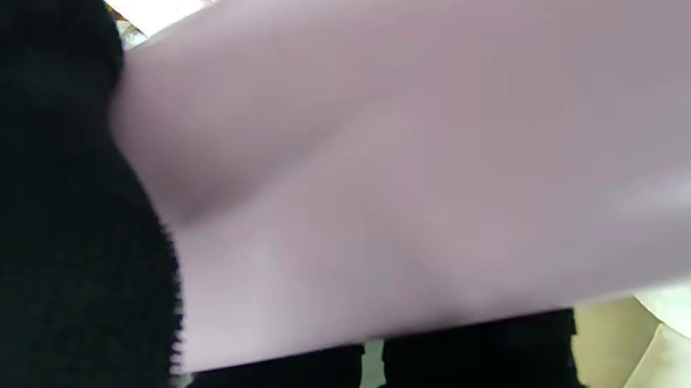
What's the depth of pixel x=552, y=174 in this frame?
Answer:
approximately 2.9 inches
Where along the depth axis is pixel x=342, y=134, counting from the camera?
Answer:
approximately 3.0 inches
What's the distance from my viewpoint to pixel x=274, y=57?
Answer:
approximately 3.0 inches
